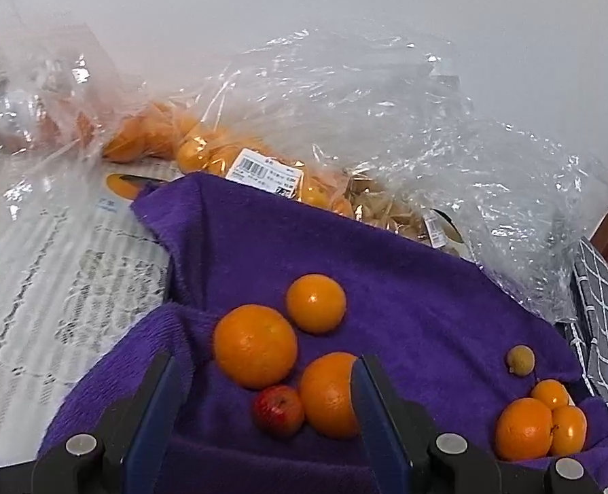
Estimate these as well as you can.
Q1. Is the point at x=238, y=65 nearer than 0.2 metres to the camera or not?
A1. no

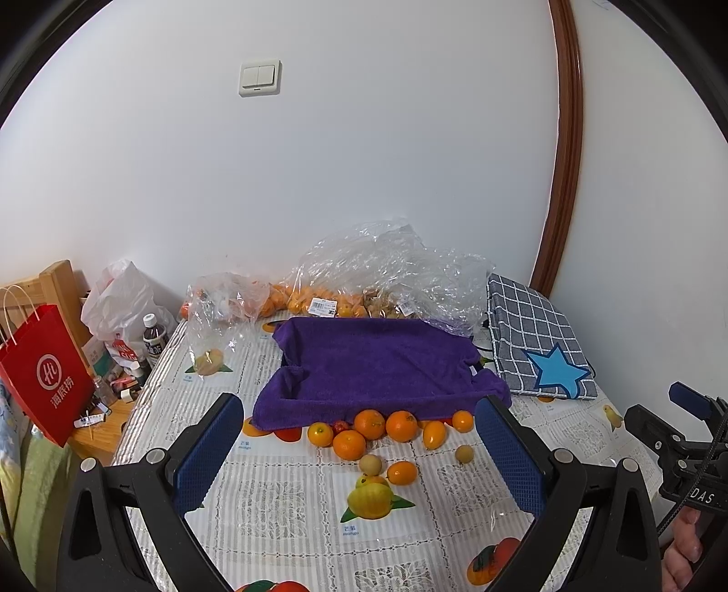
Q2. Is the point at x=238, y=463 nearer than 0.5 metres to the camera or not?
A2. yes

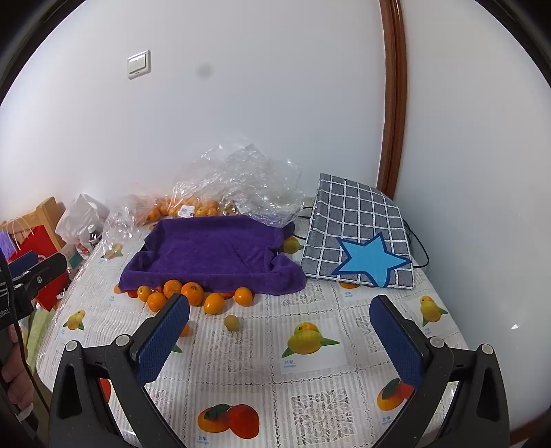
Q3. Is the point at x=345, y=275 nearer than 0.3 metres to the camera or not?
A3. no

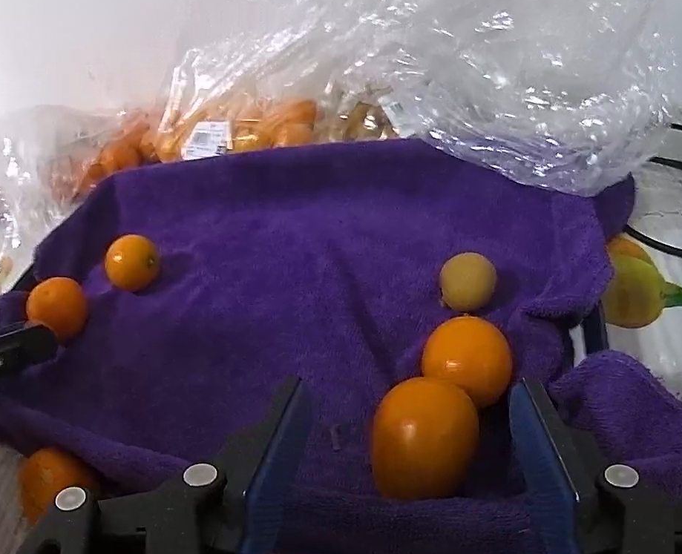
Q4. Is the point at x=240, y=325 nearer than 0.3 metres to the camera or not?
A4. yes

